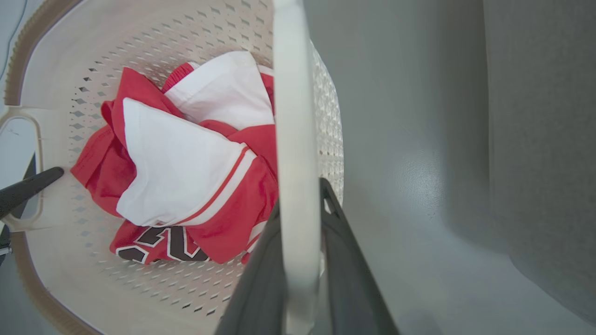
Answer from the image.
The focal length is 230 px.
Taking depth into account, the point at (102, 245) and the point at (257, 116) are 204 millimetres apart.
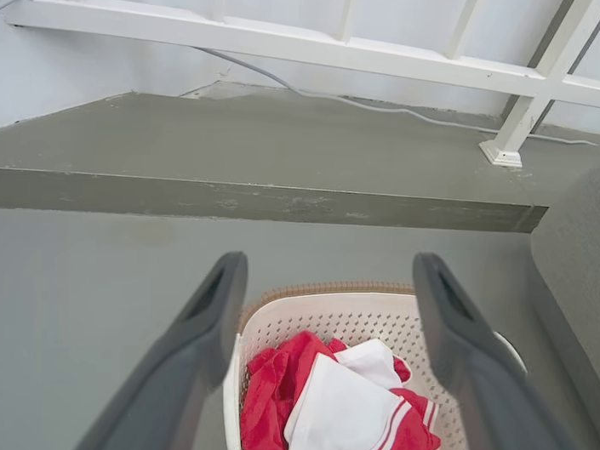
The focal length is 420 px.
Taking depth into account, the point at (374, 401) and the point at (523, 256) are 478 millimetres apart.
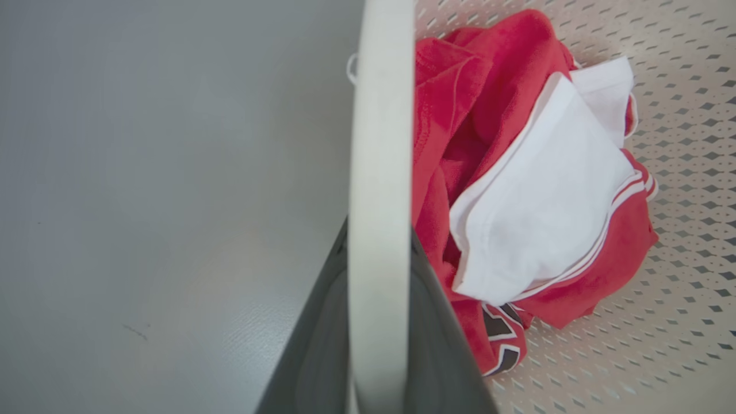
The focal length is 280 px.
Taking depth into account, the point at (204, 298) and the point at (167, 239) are 49 millimetres apart.
